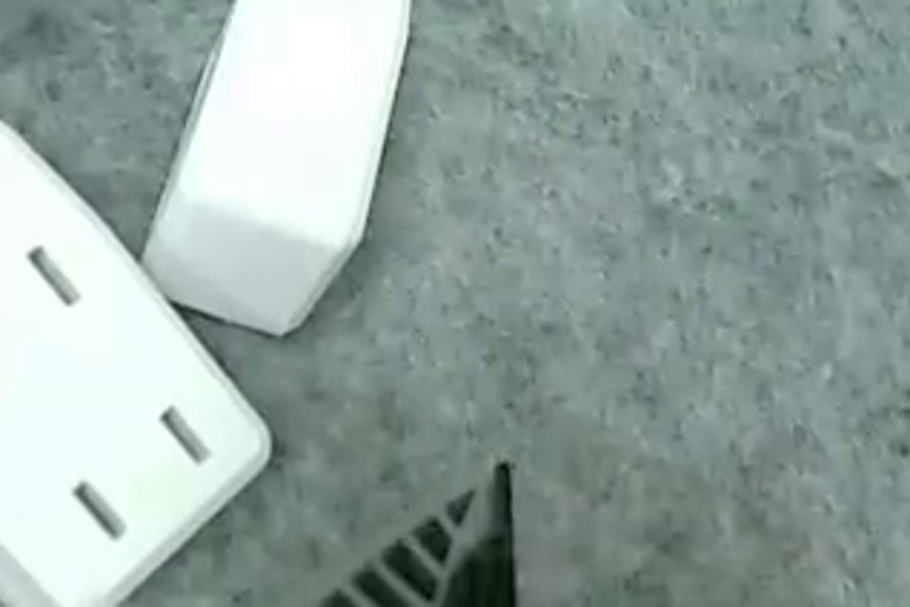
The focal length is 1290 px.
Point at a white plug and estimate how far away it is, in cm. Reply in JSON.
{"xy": [264, 207], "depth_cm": 14.6}
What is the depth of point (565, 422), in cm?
19.8
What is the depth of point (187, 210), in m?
0.145
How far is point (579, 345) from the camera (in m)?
0.204
